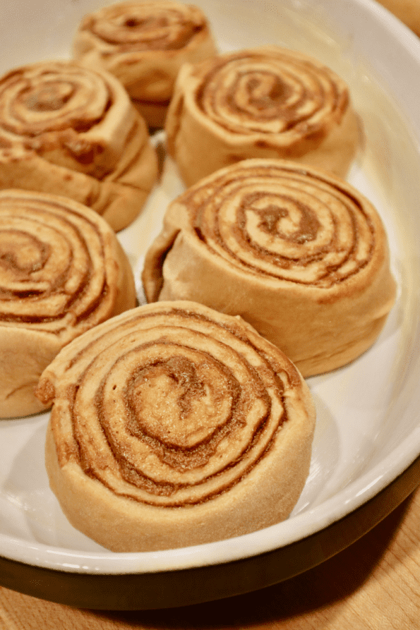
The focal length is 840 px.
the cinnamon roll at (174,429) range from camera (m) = 0.226
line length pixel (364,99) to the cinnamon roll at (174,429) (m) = 0.172
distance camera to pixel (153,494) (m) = 0.218
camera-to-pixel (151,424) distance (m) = 0.227
